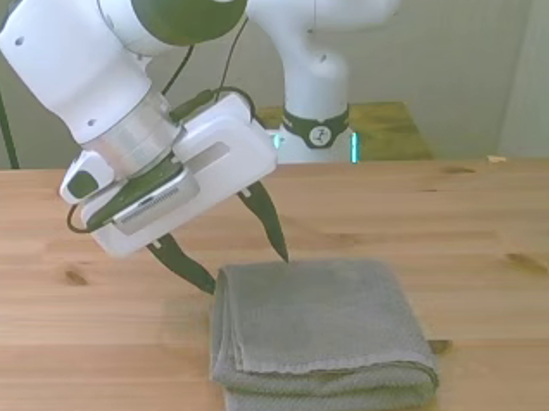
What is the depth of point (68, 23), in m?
0.548
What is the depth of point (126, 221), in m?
0.665
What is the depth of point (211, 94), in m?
0.597
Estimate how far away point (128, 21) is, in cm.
56.8
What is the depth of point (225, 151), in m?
0.613
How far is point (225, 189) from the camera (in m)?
0.635
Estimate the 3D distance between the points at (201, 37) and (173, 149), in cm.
11.0
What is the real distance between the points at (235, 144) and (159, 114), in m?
0.072
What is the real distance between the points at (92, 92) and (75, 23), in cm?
5.7
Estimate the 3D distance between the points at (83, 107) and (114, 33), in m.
0.075
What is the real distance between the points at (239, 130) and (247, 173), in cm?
4.4
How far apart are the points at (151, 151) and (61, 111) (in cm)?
8.4
